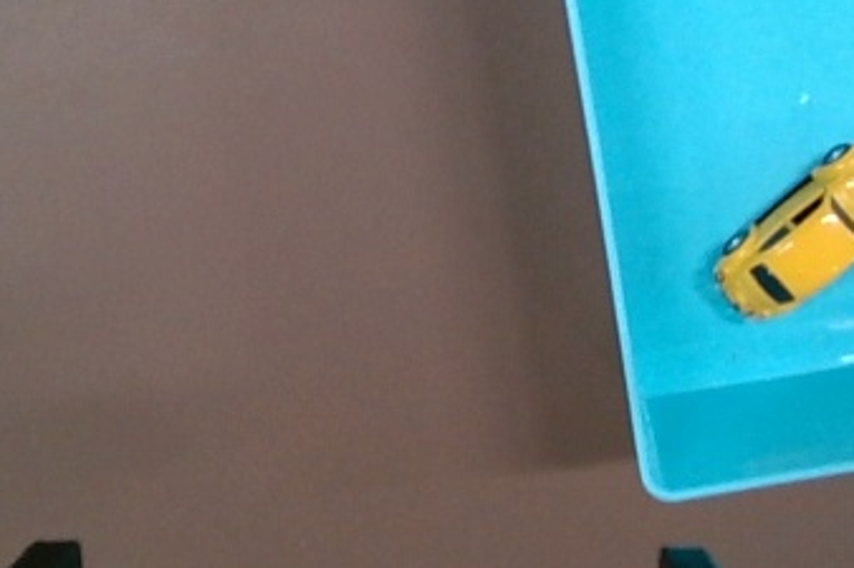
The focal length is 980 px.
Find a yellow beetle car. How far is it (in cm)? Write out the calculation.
Pixel: (814, 233)
Opposite edges: (781, 200), (844, 272)
Apparent size = sqrt((844 - 781)^2 + (272 - 200)^2) = 96 px
Physical size: about 4.9 cm
Distance = focal length * physical size / apparent size = 980 * 4.9 / 96 = 50.0 cm
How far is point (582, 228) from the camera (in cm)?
53.9
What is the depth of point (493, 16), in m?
0.518
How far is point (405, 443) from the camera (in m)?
0.566
